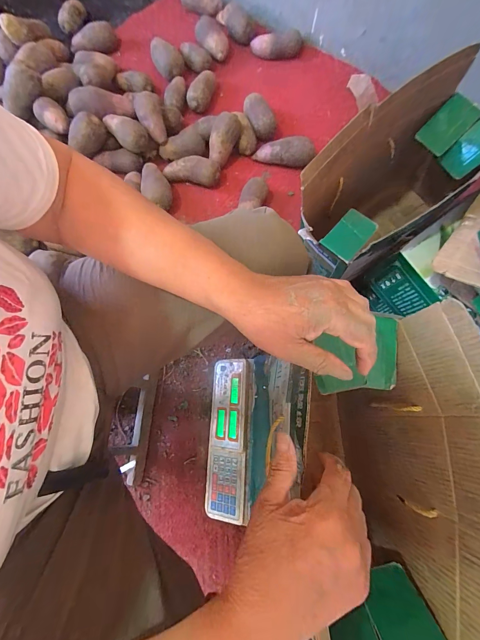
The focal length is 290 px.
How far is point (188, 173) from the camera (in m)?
0.81
